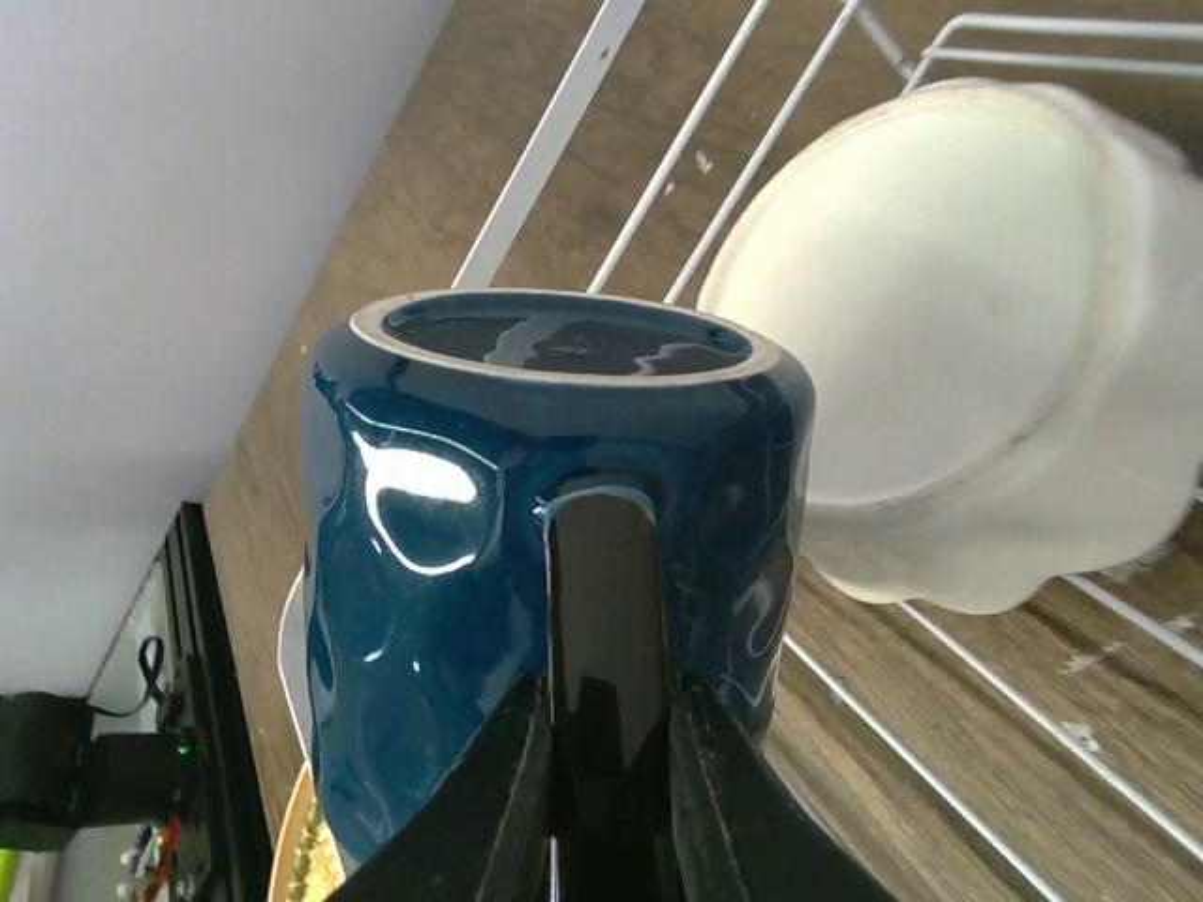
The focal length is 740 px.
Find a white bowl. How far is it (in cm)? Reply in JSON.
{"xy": [974, 258], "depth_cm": 16.3}
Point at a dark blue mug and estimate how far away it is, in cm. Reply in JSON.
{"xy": [474, 418], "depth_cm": 9.9}
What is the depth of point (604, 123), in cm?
39.4
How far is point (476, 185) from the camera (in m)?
0.478
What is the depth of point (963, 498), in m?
0.151
